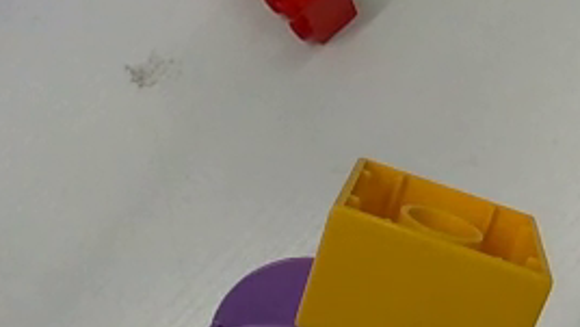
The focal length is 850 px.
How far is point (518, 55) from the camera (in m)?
0.314
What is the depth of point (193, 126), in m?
0.328
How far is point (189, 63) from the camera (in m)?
0.333
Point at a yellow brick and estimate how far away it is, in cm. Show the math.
Pixel: (429, 280)
Endpoints: (323, 240), (537, 315)
Apparent span = √((537 - 323)² + (315 - 240)²) = 227 px
Real span ≈ 3.0 cm
Distance = focal length · real span / apparent span = 850 · 3.0 / 227 = 11.2 cm
